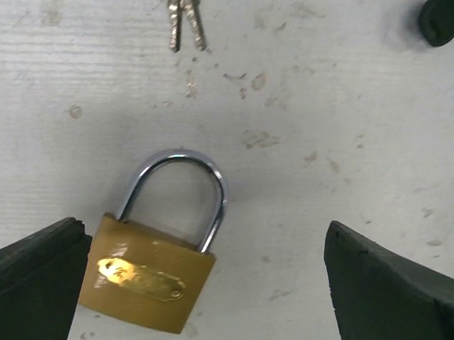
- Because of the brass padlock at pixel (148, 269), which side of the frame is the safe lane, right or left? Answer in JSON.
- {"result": "right"}
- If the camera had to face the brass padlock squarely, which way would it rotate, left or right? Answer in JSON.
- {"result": "left"}
